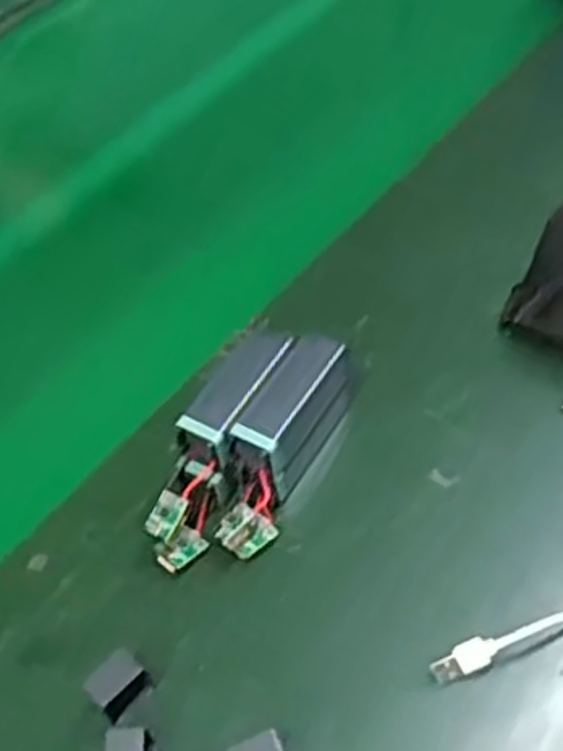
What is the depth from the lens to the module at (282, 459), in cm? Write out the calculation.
Edge pixels: (334, 339), (219, 543)
Actual span across the line of sight ≈ 12.0 cm
Apparent span = √((334 - 219)² + (543 - 339)²) = 234 px
Focal length ≈ 960 px
Depth = focal length × actual span / apparent span = 960 × 12.0 / 234 = 49.2 cm
